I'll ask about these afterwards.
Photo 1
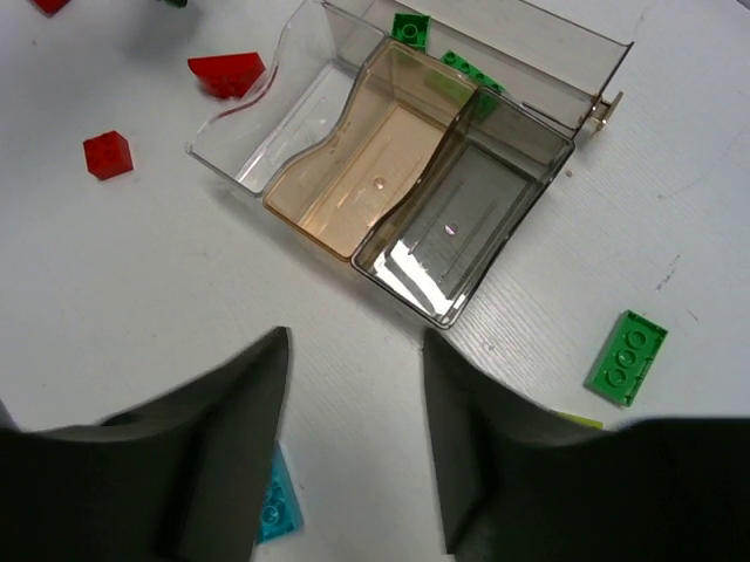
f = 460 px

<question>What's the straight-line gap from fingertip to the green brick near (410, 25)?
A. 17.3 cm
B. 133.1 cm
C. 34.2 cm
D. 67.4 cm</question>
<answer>C</answer>
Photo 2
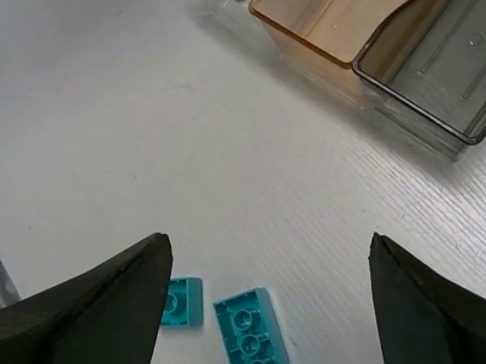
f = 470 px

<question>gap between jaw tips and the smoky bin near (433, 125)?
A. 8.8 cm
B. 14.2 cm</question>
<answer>B</answer>
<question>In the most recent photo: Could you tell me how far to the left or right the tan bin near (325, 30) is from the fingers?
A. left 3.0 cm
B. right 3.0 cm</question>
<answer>B</answer>
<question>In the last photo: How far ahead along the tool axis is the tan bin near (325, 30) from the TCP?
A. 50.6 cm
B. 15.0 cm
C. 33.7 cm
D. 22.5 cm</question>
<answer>D</answer>
